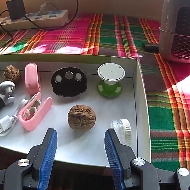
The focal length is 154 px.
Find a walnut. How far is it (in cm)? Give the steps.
Pixel: (81, 120)
Edge pixels: (67, 117), (95, 117)
Span in pixels = 95 − 67 = 28 px
True span ≈ 3.0 cm
Distance from the camera = focal length × true span ÷ span in pixels = 154 × 3.0 ÷ 28 = 16.5 cm
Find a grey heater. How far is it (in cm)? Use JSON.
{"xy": [187, 27], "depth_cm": 19.0}
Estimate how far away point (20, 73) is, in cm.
24.2
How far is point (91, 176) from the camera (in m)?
0.134
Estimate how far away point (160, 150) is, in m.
0.145
